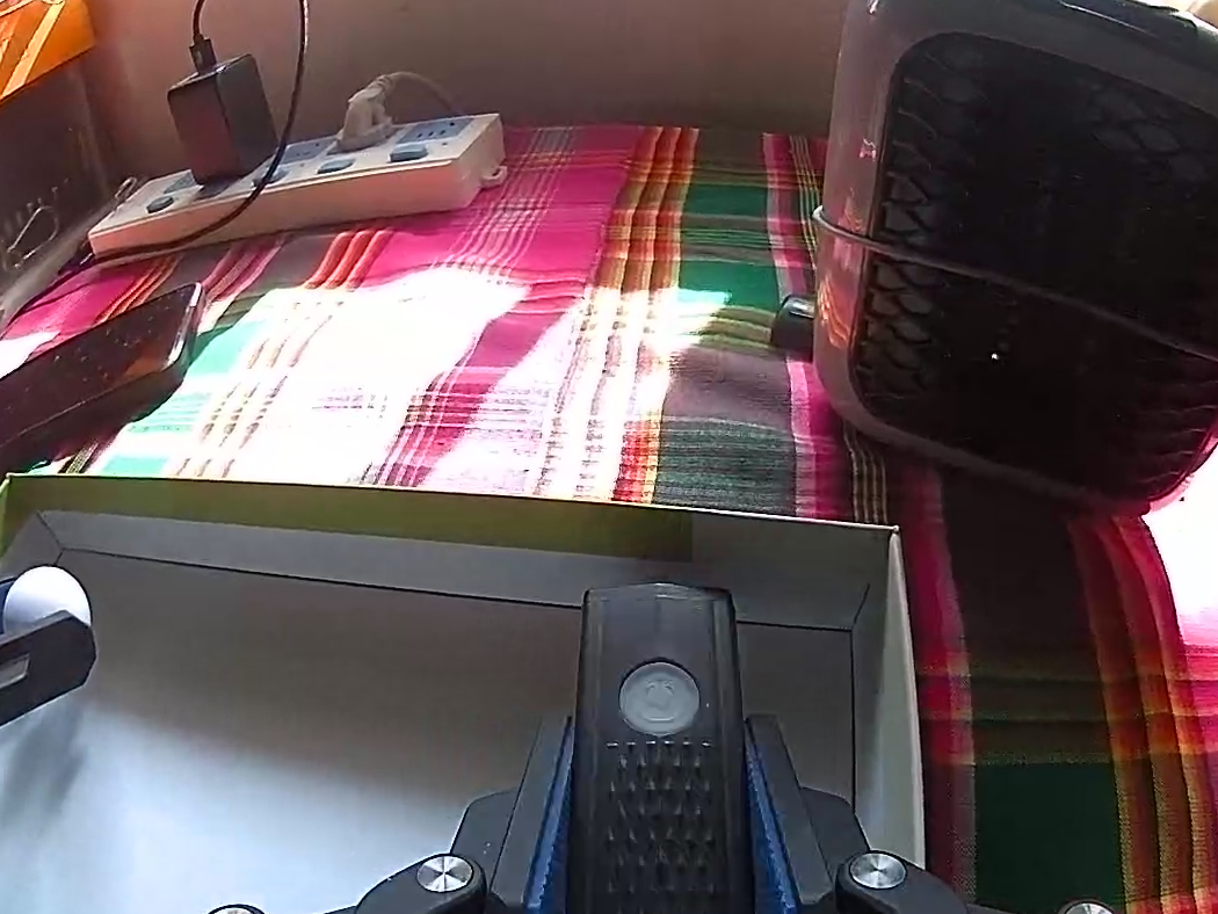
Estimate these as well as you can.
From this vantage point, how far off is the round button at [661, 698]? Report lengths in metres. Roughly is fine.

0.11 m.

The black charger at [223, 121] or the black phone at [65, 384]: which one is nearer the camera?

The black phone.

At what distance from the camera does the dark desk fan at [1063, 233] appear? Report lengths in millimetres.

118 mm.

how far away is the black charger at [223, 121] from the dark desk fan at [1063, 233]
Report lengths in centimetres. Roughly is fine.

38 cm.

